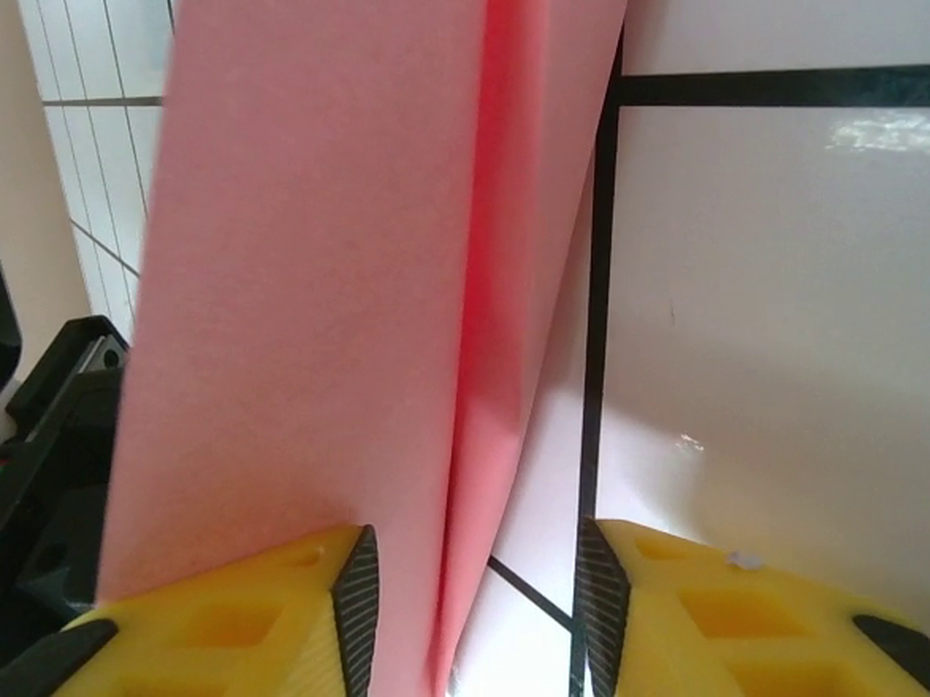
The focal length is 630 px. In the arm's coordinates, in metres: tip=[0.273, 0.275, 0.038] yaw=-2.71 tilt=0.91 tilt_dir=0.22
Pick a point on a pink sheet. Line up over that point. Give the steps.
Pink sheet: pixel (344, 167)
Going straight down, the gripper lands at: (601, 490)
Gap right in the image: about -0.007 m
Gap up in the image: about 0.056 m
Image right, in the arm's axes = (cos(yaw), sin(yaw)) = (cos(-2.71), sin(-2.71)) = (-0.908, -0.418)
Image up, in the arm's axes = (-sin(yaw), cos(yaw)) = (0.418, -0.908)
Move = gap right * image right + gap up * image up = -0.007 * (-0.908, -0.418) + 0.056 * (0.418, -0.908) = (0.030, -0.048) m
New position = tip + move = (0.273, 0.275) + (0.030, -0.048) = (0.303, 0.227) m
Distance to move = sqrt(0.030^2 + (-0.048)^2) = 0.057 m
Lined up already (within 0.02 m)? 0.057 >= 0.02, so no
